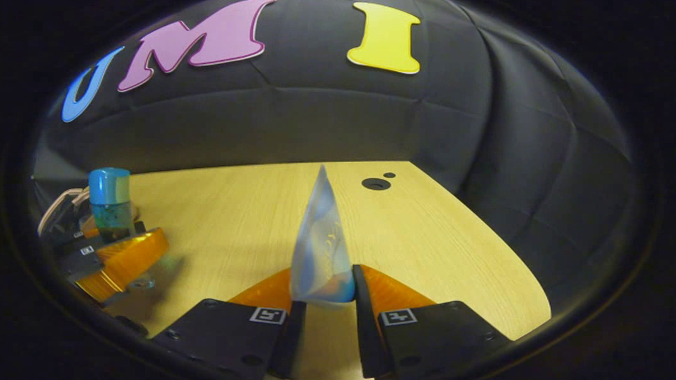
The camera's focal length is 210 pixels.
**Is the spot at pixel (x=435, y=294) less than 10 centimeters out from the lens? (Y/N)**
N

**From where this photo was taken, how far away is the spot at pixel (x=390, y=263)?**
Its depth is about 21 centimeters.

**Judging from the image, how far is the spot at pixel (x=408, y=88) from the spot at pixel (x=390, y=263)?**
Around 41 centimeters.

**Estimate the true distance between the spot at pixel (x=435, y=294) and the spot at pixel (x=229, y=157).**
It's about 48 centimeters.

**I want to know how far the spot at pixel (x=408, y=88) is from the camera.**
38 centimeters, roughly.

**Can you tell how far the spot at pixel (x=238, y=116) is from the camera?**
It's roughly 36 centimeters from the lens.

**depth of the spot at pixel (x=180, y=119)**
Estimated at 32 centimeters.

